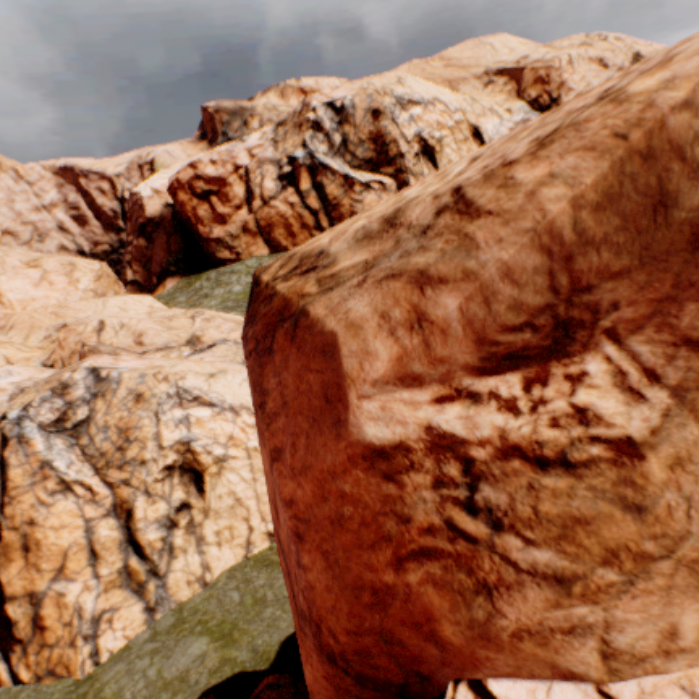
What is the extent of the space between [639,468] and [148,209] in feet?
224

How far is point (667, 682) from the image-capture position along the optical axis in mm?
2085

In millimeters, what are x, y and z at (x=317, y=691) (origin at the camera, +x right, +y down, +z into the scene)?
(-204, 2214, 3116)

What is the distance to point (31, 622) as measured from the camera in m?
14.0

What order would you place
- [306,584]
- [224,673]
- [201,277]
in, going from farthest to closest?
[201,277] > [224,673] > [306,584]

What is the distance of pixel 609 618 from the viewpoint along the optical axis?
7.07 feet

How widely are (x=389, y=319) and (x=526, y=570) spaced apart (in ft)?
4.22

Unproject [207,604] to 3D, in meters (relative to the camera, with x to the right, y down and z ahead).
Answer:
(-4.22, 7.61, 14.59)

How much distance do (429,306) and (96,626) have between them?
52.5ft

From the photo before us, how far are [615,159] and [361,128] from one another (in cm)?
5759

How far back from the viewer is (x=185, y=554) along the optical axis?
15613 mm

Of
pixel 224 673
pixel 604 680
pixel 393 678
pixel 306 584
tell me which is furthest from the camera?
pixel 224 673

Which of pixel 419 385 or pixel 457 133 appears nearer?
pixel 419 385

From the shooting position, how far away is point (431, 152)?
2238 inches

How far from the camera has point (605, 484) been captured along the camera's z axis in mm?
2213

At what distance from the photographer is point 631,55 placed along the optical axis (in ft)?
215

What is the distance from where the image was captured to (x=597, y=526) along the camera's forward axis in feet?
7.21

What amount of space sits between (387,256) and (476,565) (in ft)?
5.11

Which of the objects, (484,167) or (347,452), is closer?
(347,452)

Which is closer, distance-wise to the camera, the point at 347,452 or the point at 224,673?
the point at 347,452

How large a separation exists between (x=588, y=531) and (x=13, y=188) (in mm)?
94045

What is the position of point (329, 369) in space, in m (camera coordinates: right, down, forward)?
(-0.11, 0.11, 2.65)

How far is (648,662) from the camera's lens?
83.6 inches
